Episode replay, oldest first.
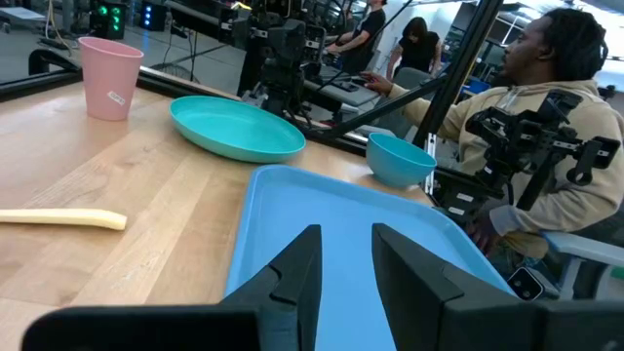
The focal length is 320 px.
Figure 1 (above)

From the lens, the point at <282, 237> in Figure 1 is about 0.386 meters away.
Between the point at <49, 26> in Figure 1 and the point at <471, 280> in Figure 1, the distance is 4.208 meters.
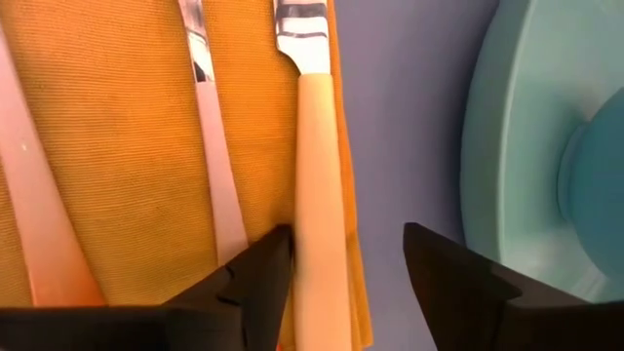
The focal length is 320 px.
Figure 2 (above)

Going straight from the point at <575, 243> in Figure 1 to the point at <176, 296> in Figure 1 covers 0.912 meters.
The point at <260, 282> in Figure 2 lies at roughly 0.071 meters from the camera.
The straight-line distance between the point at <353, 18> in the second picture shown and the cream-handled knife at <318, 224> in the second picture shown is 0.074 meters.
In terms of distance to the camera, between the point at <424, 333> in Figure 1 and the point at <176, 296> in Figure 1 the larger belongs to the point at <176, 296> in Figure 1.
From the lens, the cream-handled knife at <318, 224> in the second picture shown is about 0.100 meters away.
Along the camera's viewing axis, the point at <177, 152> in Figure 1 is 0.483 meters out.
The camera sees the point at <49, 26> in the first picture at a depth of 3.027 meters.
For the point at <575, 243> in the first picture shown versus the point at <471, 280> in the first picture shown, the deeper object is the point at <575, 243> in the first picture shown.
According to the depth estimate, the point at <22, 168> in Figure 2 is 0.074 meters from the camera.
